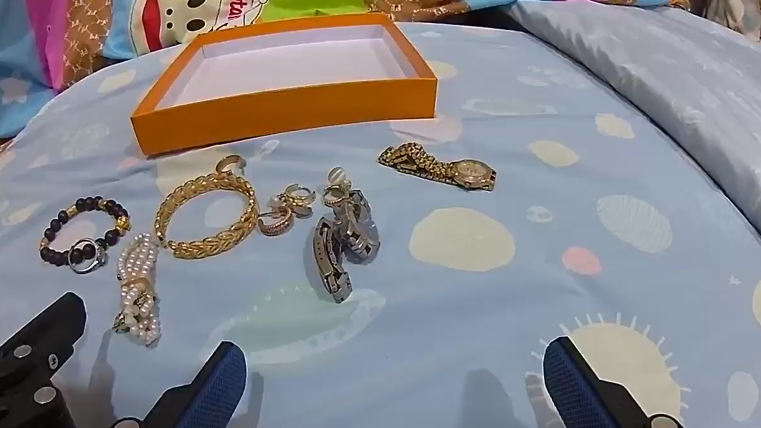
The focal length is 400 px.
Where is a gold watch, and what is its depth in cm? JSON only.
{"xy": [409, 157], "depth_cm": 21.7}
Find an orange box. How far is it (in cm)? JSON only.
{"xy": [260, 80], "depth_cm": 31.4}
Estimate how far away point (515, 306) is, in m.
0.153
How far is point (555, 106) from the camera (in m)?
0.288
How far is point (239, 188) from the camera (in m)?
0.205
